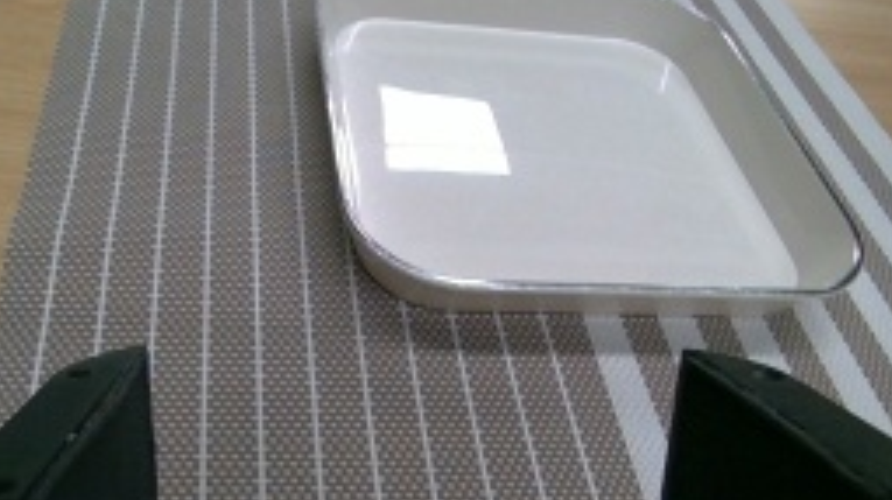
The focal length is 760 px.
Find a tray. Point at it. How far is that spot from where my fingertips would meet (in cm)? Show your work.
Where the fingertips would meet: pixel (411, 404), depth ≈ 11.4 cm
Tray: pixel (578, 173), depth ≈ 24.4 cm
Ahead = object depth - fingertip depth = 24.4 - 11.4 = 13.0 cm
Right of the fingertips ≈ 6.5 cm
Down from the fingertips ≈ -6.6 cm
Straight-line distance = √(ahead² + right² + down²) = √(13.0² + 6.5² + (-6.6)²) = 16.0 cm
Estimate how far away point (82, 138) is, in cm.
22.1
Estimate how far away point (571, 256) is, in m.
0.220
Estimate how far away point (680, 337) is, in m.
0.209
